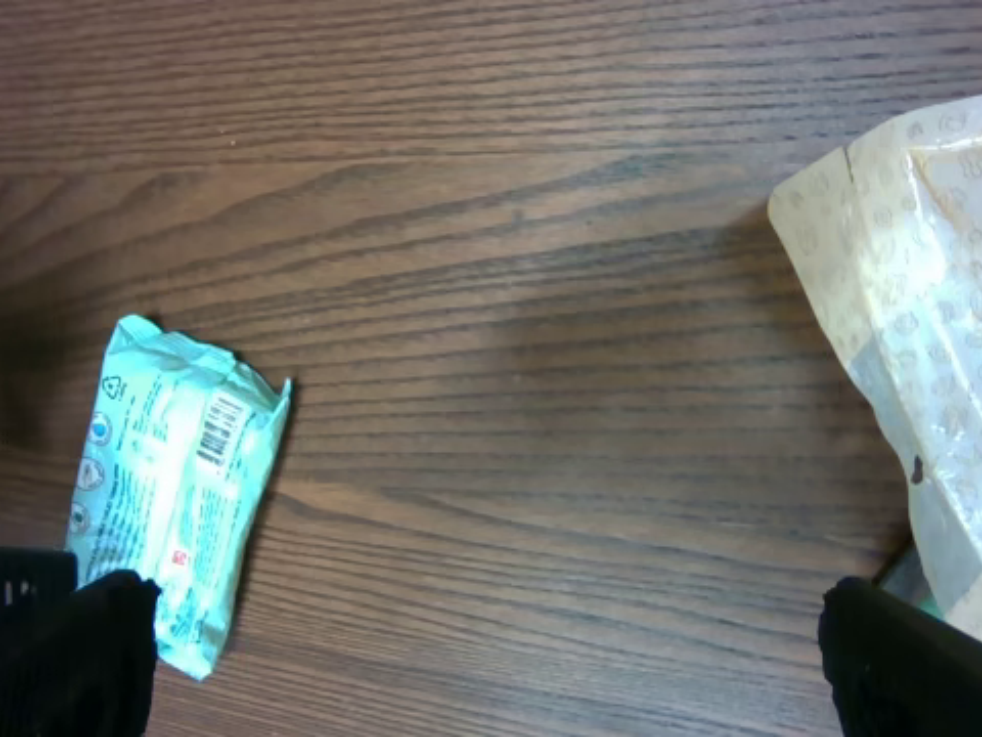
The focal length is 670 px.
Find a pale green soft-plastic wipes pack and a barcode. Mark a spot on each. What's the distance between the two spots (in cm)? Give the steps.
Pale green soft-plastic wipes pack: pixel (187, 422), depth ≈ 25.4 cm
Barcode: pixel (228, 412), depth ≈ 25.2 cm
Gap in the image plane ≈ 1.7 cm
Depth gap = 25.4 - 25.2 = 0.2 cm
Straight-line distance = √(gap in the image plane² + depth gap²) = √(1.7² + 0.2²) = 1.7 cm
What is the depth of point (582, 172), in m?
0.21
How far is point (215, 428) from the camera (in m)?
0.25
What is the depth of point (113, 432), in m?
0.26
